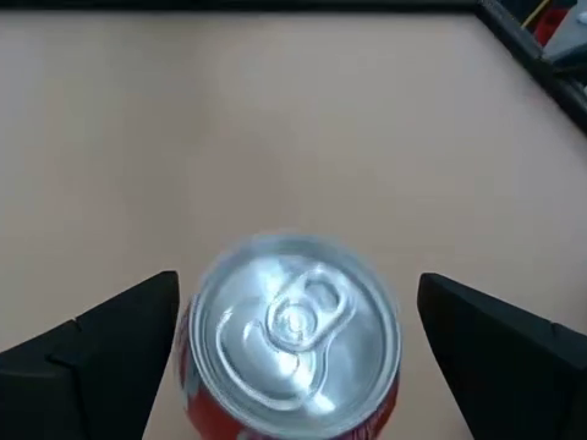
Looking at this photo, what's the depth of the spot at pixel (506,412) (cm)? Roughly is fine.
8

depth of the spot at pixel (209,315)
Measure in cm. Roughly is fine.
10

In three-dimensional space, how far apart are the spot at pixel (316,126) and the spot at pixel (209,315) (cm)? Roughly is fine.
27

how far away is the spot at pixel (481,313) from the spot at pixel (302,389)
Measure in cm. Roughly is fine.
4

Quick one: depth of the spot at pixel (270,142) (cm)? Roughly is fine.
32

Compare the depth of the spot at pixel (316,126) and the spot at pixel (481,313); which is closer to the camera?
spot at pixel (481,313)

